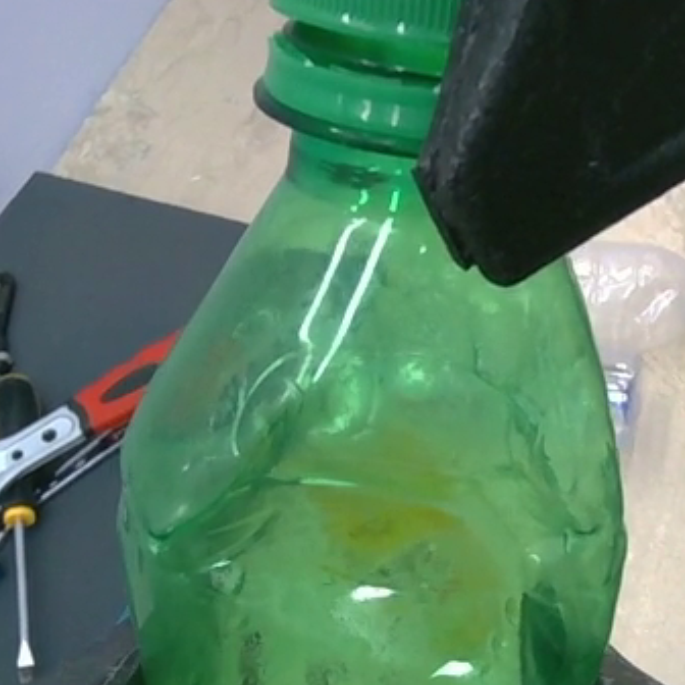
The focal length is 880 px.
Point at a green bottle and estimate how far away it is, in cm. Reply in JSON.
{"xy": [376, 531], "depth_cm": 9.1}
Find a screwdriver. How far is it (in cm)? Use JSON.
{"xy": [17, 406], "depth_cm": 53.7}
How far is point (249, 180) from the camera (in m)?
0.69
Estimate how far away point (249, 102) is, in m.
0.74
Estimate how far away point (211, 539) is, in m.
0.09
